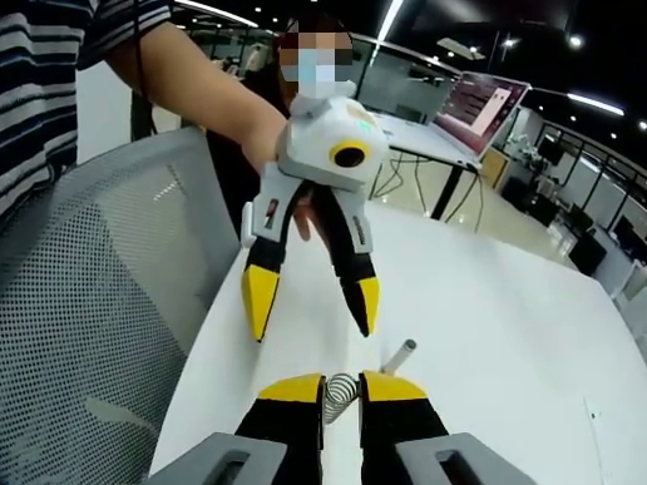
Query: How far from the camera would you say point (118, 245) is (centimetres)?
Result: Around 18.0 centimetres.
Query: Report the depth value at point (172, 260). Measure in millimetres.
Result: 243 millimetres.
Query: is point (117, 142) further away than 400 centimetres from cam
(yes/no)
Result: No.
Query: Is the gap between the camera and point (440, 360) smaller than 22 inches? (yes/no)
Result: Yes.
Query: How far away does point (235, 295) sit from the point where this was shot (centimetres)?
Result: Estimated at 28.6 centimetres.
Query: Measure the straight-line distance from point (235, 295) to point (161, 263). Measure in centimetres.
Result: roughly 9.3 centimetres
